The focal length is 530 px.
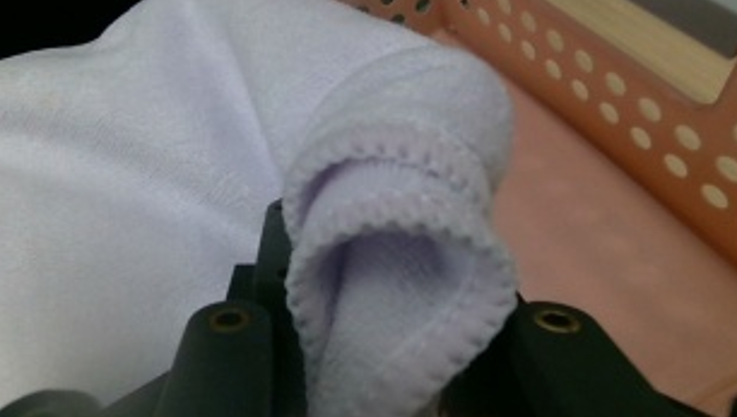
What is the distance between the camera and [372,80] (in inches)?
3.54

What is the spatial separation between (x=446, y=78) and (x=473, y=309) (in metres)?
0.037

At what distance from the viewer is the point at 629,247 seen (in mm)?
199

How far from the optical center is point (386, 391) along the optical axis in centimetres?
7.1

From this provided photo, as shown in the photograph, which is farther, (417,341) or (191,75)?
(191,75)

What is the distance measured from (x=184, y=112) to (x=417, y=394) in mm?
106

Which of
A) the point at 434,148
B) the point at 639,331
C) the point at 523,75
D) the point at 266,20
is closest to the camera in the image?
the point at 434,148

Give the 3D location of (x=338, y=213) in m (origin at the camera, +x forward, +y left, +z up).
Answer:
(0.070, 0.004, -0.001)

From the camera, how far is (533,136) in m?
0.232

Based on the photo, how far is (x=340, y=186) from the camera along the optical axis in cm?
7.3

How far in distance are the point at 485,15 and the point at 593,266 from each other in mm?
122

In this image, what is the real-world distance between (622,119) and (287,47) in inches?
5.25

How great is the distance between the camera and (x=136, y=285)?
0.129m

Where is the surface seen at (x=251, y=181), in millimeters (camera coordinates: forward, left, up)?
(130, 30, 7)

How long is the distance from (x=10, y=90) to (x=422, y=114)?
5.47 inches

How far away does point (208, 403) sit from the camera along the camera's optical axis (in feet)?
0.178

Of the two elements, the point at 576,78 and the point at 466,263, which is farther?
the point at 576,78

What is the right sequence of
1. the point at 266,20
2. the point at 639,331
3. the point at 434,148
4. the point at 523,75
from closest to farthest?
the point at 434,148 < the point at 266,20 < the point at 639,331 < the point at 523,75

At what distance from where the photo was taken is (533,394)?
65mm

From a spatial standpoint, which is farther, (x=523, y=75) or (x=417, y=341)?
(x=523, y=75)

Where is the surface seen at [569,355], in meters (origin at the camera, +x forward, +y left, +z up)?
(0.067, -0.025, -0.018)

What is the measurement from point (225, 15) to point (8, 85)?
0.239 ft

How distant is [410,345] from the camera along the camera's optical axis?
0.072 meters
